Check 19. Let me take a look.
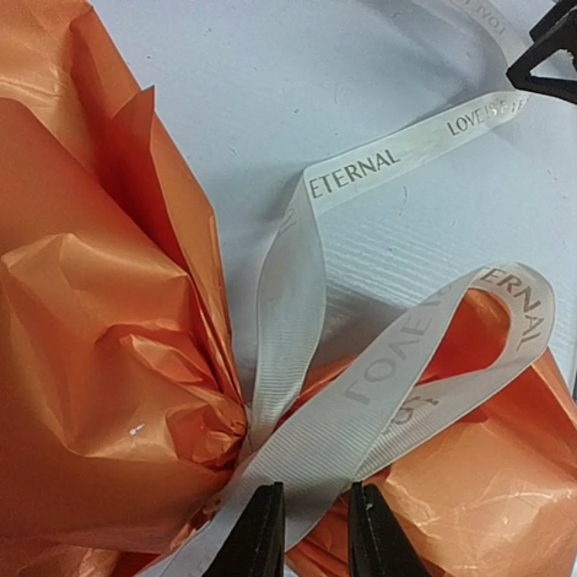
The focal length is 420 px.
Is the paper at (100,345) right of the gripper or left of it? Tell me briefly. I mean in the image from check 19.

Confirmed: left.

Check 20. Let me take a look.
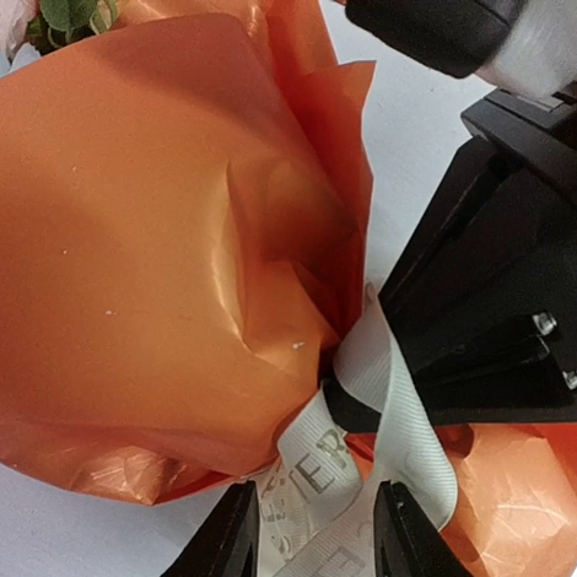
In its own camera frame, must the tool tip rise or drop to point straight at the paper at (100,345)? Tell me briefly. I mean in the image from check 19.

Should be up.

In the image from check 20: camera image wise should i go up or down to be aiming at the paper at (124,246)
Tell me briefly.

Up, in the camera frame.

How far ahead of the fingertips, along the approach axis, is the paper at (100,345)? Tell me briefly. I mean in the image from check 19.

I'd say 7 millimetres.

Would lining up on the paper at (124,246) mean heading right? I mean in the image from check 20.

No.

